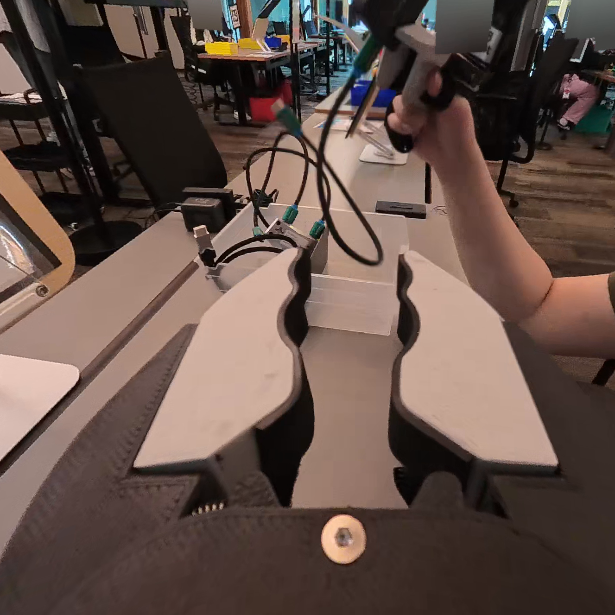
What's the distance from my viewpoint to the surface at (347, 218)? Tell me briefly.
The surface at (347, 218) has a depth from the camera of 65.6 centimeters.
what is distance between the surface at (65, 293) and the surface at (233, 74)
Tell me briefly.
Measured in 3D, the distance from the surface at (65, 293) to the surface at (233, 74) is 430.8 centimeters.
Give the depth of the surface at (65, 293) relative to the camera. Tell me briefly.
The surface at (65, 293) sits 66.2 centimeters from the camera.
